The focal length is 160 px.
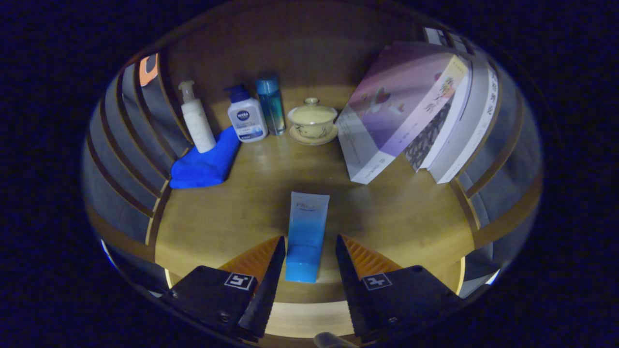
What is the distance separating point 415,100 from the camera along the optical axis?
109 millimetres

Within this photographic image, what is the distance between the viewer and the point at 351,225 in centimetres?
18.7

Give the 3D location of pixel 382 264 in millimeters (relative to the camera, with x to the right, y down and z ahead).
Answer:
(47, 70, 83)

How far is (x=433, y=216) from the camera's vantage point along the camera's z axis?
17.7 cm

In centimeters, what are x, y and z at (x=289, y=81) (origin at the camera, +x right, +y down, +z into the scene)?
(-4.8, -21.1, 24.7)

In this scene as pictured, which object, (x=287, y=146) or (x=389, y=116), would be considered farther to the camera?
(x=287, y=146)

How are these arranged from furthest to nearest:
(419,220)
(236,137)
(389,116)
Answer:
(236,137) → (419,220) → (389,116)

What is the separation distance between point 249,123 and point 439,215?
1.266ft

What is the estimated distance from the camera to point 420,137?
184 millimetres

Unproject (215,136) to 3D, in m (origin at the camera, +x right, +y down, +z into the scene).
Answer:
(-0.247, -0.115, 0.324)

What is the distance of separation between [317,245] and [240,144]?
292 mm

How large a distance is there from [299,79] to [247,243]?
0.331 m

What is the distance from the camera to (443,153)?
166 mm

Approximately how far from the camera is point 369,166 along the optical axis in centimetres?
18.1

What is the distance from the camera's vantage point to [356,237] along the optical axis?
0.575 feet

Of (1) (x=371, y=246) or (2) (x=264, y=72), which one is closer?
(1) (x=371, y=246)

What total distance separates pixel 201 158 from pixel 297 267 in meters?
0.299

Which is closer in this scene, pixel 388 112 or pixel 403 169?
pixel 388 112

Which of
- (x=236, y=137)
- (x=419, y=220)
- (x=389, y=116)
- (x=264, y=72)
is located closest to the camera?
(x=389, y=116)

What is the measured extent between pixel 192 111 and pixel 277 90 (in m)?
0.186

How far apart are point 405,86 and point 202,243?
35.7 cm

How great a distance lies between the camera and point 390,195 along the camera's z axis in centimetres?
21.2

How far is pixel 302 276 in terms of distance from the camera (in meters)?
0.129
